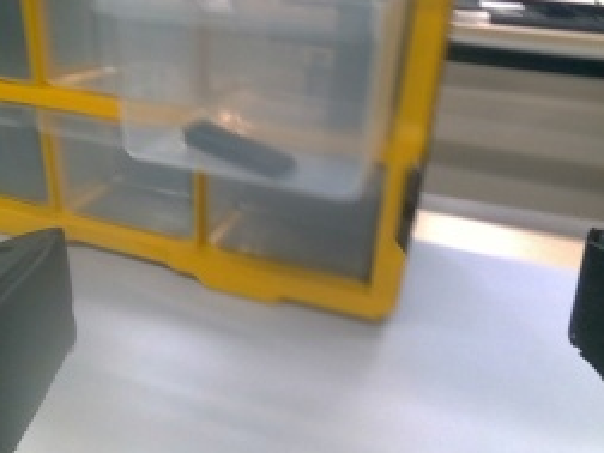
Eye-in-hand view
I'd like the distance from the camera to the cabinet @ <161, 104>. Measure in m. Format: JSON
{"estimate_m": 0.232}
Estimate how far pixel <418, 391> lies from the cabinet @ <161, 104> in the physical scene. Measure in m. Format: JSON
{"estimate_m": 0.200}
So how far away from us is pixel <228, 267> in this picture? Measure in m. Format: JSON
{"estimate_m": 0.345}
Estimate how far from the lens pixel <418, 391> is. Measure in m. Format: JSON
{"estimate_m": 0.288}
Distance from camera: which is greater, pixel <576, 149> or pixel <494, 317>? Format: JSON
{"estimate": "pixel <576, 149>"}
